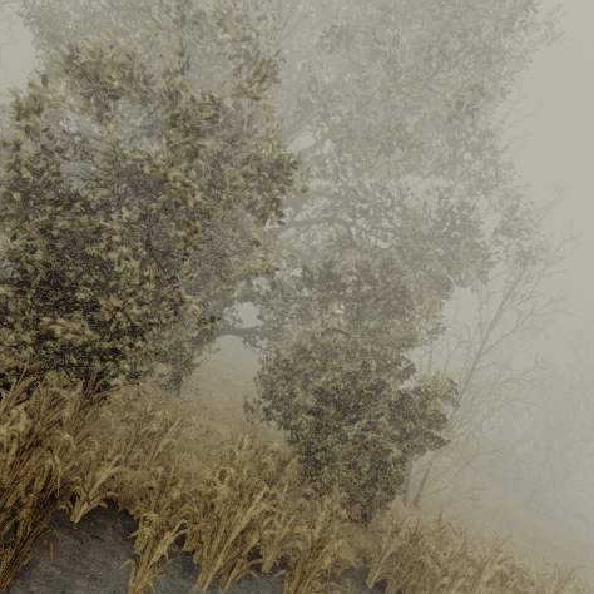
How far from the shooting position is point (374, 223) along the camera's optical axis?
11.2 m

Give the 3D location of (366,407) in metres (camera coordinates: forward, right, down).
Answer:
(9.07, 1.55, 2.50)

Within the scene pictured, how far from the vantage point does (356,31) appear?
11.7 m

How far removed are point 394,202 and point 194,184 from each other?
710cm

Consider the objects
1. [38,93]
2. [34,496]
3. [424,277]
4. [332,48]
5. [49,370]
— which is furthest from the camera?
[424,277]

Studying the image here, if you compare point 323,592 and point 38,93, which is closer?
point 38,93

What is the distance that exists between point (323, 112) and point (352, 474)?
8.80 m

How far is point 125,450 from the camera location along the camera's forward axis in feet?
24.4

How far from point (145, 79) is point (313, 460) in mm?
8025

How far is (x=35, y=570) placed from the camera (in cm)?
461

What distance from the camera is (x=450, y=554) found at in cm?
745

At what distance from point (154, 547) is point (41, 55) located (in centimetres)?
1131

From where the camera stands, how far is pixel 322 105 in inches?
440

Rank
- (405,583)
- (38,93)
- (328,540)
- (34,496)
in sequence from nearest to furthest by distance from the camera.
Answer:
1. (34,496)
2. (38,93)
3. (328,540)
4. (405,583)

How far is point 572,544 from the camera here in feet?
65.4

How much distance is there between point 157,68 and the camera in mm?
5127

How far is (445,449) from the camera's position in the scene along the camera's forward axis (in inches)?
519

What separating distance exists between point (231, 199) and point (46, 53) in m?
8.03

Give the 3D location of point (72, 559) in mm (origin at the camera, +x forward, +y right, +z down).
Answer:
(5024, -2896, 3379)

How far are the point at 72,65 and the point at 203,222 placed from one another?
2.89 m

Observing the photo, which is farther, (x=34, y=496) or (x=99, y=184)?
(x=99, y=184)

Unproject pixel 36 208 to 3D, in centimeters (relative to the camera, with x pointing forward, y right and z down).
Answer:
(599, -398, -135)

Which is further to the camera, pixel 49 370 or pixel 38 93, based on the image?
pixel 49 370
